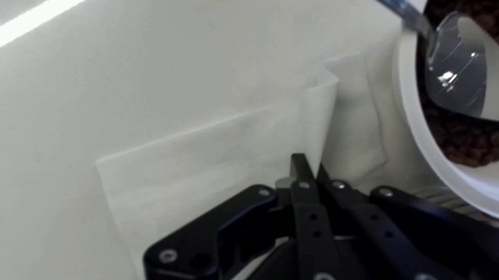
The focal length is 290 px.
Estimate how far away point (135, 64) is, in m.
0.163
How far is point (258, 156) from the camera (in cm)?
17.7
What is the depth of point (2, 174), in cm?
16.2
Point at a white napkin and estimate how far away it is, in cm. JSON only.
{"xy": [168, 178], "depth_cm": 17.2}
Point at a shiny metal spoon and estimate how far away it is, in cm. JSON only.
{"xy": [456, 62], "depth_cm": 14.4}
